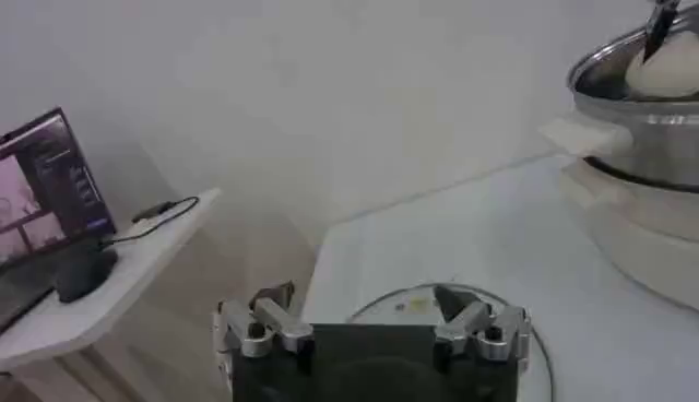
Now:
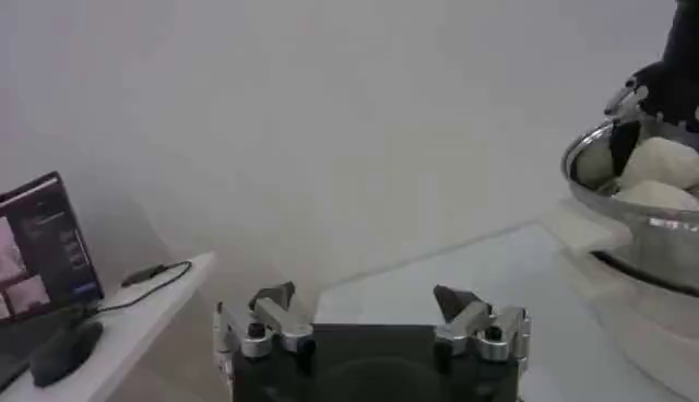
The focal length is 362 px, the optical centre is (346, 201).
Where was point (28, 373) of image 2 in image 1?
[53, 292]
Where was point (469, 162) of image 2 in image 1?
[474, 94]
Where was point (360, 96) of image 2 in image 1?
[363, 25]
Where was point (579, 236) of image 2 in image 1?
[578, 143]
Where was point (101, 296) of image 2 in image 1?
[113, 231]
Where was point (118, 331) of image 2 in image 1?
[131, 259]
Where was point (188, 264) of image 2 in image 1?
[195, 199]
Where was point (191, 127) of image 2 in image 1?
[191, 62]
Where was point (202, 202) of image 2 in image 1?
[206, 141]
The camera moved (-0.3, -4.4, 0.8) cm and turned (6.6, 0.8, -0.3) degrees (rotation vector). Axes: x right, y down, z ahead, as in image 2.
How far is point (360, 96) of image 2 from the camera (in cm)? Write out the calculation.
Match in image 1: (363, 25)
Lens distortion: small
Without the rotation = (363, 25) rotated by (-6.6, -0.8, 0.3) degrees = (358, 74)
Parallax in y = 74 - 96 = -22 px
Pixels from centre = 74 - 201 = -127 px
Depth = (focal length * move down - pixels from centre * move ahead) / parallax = (362 * (-4.4) - (-127) * 0.8) / (-22) = (-1592.8 - (-101.6)) / (-22) = -1491.2 / (-22) = 67.8 cm
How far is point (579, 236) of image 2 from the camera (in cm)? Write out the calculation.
Match in image 1: (578, 143)
Lens distortion: small
Without the rotation = (578, 143) rotated by (-6.6, -0.8, 0.3) degrees = (569, 187)
Parallax in y = 187 - 236 = -49 px
Pixels from centre = 187 - 201 = -14 px
Depth = (focal length * move down - pixels from centre * move ahead) / parallax = (362 * (-4.4) - (-14) * 0.8) / (-49) = (-1592.8 - (-11.2)) / (-49) = -1581.6 / (-49) = 32.3 cm
